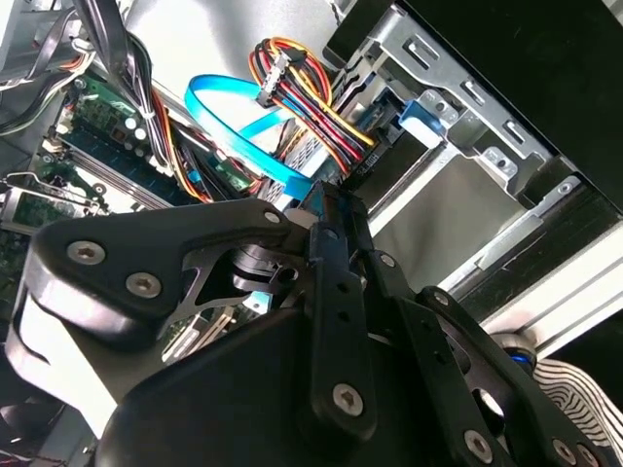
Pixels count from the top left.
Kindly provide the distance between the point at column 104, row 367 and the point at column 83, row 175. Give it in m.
~0.299 metres
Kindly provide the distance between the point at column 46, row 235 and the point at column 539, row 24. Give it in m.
~0.140 metres
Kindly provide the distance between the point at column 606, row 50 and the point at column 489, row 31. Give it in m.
~0.038 metres
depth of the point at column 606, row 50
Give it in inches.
Estimated at 4.6 inches.
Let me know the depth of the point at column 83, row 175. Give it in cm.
The depth is 31.3 centimetres.
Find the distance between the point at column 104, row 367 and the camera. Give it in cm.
Its depth is about 6.4 centimetres.
